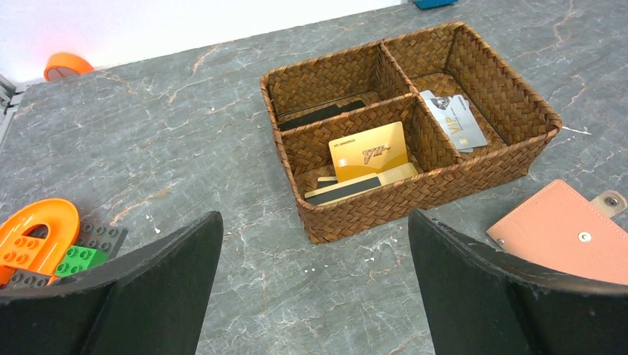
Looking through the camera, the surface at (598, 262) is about 10.6 inches away.
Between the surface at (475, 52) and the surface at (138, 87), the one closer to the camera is the surface at (475, 52).
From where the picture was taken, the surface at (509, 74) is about 13.4 inches away.
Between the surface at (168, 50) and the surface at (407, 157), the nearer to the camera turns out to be the surface at (407, 157).
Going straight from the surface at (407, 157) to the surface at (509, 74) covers 5.4 inches.
